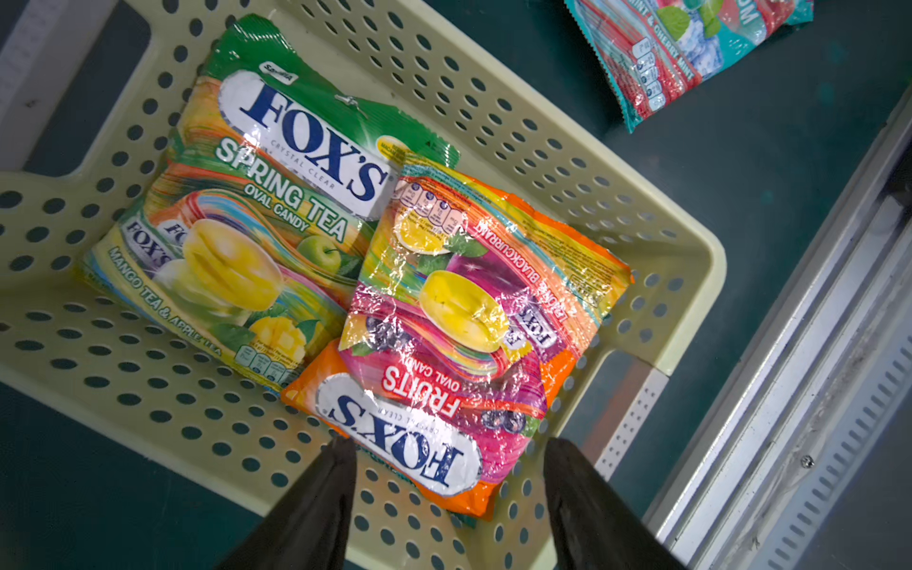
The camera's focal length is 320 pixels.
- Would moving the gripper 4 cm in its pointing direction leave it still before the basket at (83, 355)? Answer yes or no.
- yes
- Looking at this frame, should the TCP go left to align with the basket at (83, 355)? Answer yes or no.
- yes
